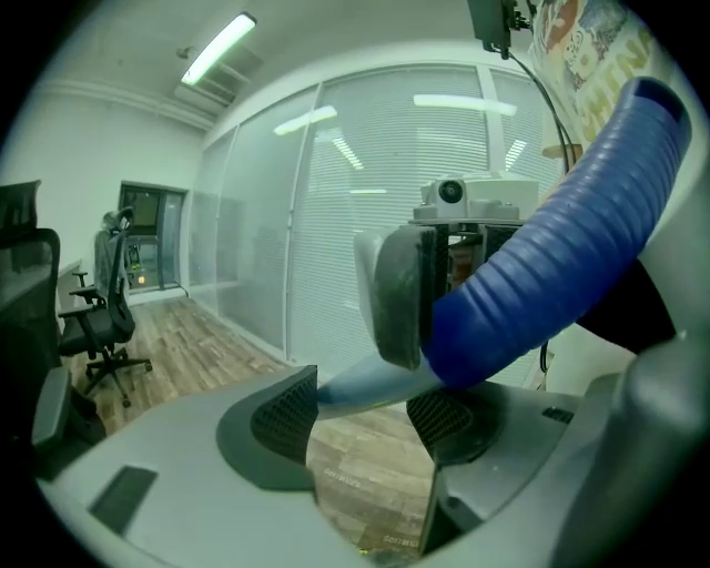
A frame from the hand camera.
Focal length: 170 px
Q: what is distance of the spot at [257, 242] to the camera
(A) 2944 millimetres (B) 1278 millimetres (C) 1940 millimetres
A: B
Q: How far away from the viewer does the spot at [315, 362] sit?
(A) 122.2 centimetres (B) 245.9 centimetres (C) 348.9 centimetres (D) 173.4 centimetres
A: A
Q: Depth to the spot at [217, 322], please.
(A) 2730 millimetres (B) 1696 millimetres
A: B
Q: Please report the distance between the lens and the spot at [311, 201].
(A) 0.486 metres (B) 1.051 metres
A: B
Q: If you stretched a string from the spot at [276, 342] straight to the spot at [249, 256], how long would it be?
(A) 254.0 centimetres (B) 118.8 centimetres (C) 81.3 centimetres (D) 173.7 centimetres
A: C
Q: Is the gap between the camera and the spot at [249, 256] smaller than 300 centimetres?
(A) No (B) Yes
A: B
